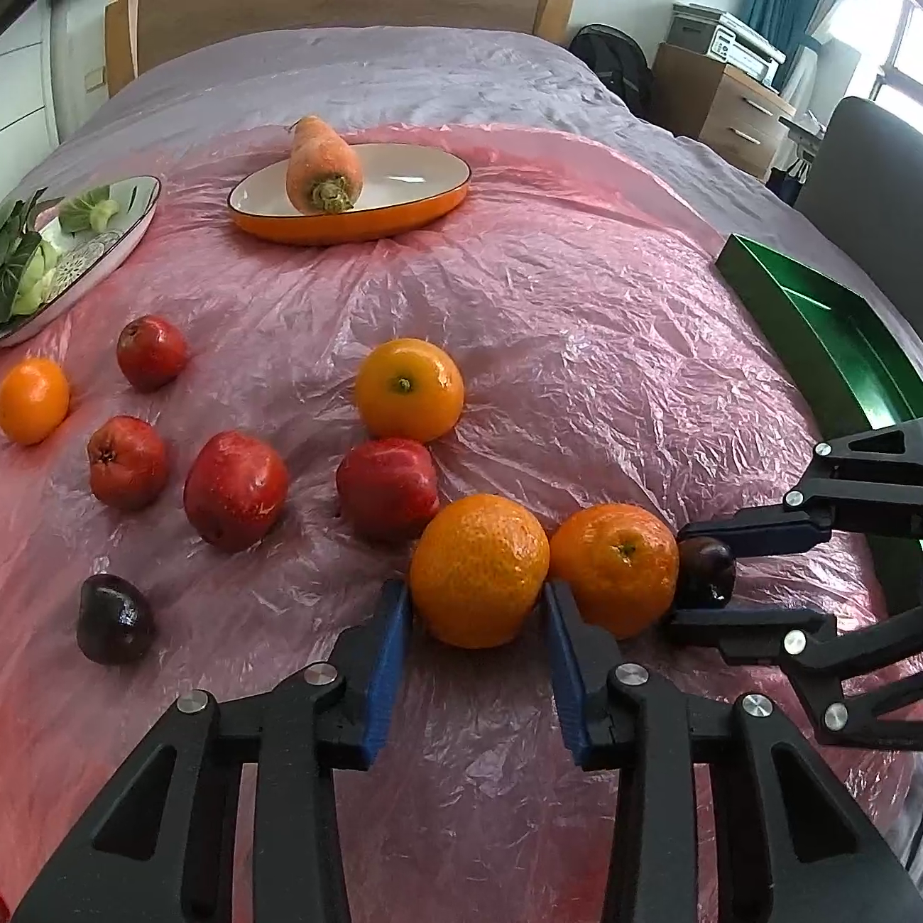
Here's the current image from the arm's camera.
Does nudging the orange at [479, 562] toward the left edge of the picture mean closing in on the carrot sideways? yes
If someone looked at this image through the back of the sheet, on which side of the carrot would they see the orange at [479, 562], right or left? left
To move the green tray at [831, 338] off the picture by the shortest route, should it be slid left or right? right
